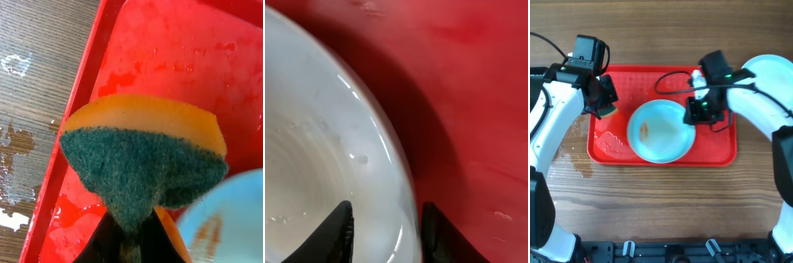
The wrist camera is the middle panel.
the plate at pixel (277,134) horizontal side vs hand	Left.
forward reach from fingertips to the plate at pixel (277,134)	38 millimeters.
